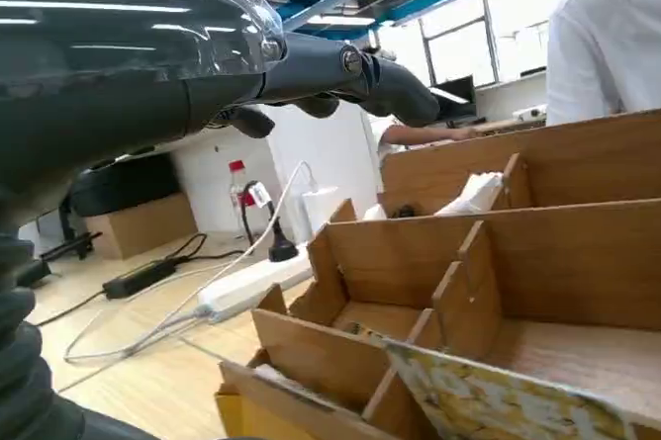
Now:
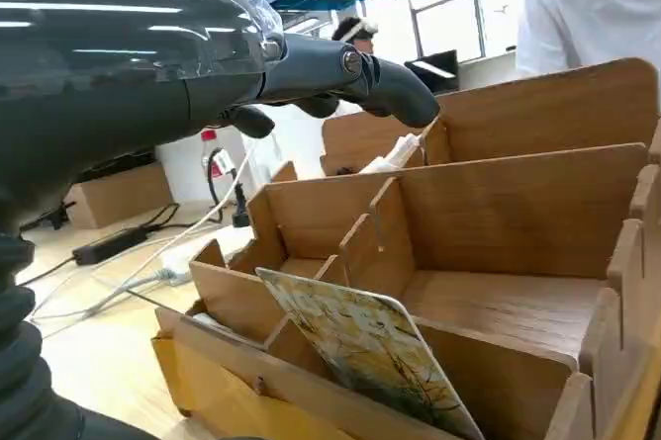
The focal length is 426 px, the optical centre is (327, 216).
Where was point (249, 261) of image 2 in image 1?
[311, 306]
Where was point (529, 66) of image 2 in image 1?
[564, 94]
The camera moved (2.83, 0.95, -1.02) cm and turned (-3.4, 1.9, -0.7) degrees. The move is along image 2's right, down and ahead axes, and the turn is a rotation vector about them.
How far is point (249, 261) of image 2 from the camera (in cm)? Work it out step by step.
In image 1: (311, 306)
Lens distortion: small
With the camera's turn undone = (311, 306) rotated by (3.4, -1.9, 0.7) degrees = (296, 280)
Shift in x = 296 - 249 = 47 px
Pixels from centre = 296 - 327 = -31 px
Depth = (focal length * move right - pixels from centre * move ahead) / shift = (426 * 2.83 - (-31) * (-1.02)) / 47 = (1205.58 - 31.62) / 47 = 1173.96 / 47 = 25.0 cm
